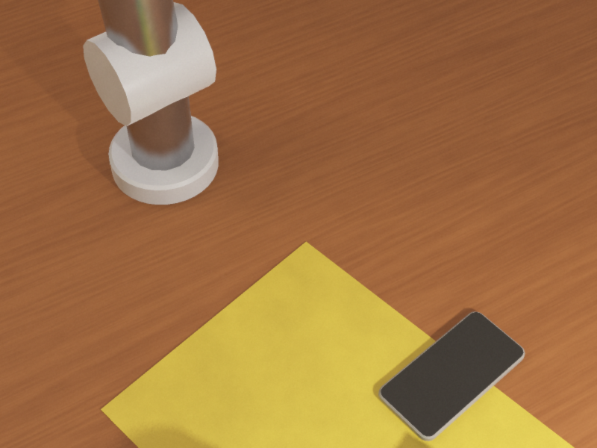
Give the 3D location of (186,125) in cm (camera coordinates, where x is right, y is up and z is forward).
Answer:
(-13.3, 11.8, 111.4)

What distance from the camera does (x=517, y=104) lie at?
1.27 meters

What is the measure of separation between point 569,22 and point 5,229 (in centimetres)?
85.1

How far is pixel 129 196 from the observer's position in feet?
3.79

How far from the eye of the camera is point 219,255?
1.11 metres

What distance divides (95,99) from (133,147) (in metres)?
0.17

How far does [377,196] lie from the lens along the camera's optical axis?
116.5cm

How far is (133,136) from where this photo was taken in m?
1.11

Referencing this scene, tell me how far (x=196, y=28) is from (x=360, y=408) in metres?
0.45

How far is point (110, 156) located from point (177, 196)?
10.0cm

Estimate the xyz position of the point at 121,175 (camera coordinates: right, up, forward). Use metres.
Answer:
(-0.216, 0.059, 1.140)

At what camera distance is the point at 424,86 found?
129.1cm

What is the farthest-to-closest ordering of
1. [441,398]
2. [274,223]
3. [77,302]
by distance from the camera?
1. [274,223]
2. [77,302]
3. [441,398]

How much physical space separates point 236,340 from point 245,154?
281 mm

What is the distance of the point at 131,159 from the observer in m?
1.15

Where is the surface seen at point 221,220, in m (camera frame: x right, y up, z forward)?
(-0.094, 0.004, 1.140)

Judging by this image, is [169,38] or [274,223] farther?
[274,223]

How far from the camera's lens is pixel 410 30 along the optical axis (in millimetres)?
1365

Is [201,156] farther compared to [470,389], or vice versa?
[201,156]

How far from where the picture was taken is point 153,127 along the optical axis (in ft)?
3.56

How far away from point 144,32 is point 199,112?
10.89 inches

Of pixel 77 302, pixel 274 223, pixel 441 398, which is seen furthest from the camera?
pixel 274 223
